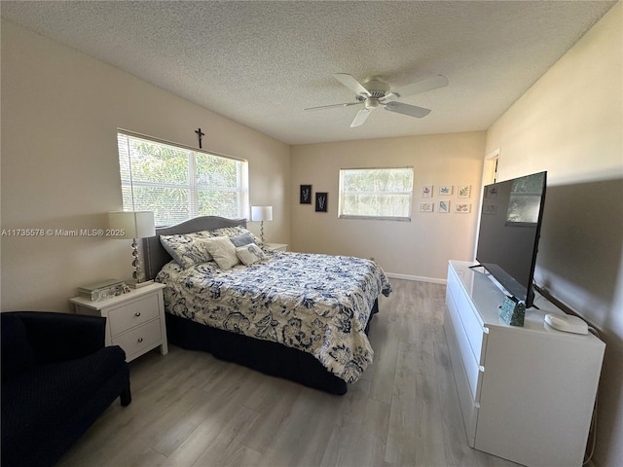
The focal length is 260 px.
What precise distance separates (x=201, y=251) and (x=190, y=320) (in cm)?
75

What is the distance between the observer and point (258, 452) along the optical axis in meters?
1.44

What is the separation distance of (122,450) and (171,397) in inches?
16.1

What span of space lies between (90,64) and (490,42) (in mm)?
3014

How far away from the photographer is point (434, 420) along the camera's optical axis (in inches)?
65.6

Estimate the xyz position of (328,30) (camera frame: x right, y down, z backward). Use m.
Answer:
(0.11, -1.32, -1.68)

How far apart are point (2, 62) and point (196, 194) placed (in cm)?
179

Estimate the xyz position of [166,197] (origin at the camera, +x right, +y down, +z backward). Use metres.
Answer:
(-1.61, -0.40, -2.87)

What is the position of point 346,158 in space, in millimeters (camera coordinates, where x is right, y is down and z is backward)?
(643, -1403, -4789)

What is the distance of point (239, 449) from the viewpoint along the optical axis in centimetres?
147

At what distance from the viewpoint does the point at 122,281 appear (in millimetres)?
2158

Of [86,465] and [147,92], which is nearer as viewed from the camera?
[86,465]

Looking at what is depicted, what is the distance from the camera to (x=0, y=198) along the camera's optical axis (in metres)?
1.66

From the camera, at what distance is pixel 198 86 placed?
2539 mm

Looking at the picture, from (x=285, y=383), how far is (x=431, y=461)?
104 centimetres

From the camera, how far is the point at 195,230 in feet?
10.2

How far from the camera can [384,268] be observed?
475 centimetres

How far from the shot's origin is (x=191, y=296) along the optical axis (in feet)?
7.65

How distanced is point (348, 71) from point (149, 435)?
117 inches

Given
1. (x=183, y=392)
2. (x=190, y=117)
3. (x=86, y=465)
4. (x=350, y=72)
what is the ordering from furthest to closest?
(x=190, y=117) → (x=350, y=72) → (x=183, y=392) → (x=86, y=465)

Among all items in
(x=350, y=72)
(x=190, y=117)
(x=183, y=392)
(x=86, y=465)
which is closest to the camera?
(x=86, y=465)

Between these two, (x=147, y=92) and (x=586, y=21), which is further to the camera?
(x=147, y=92)

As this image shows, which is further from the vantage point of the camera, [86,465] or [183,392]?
[183,392]
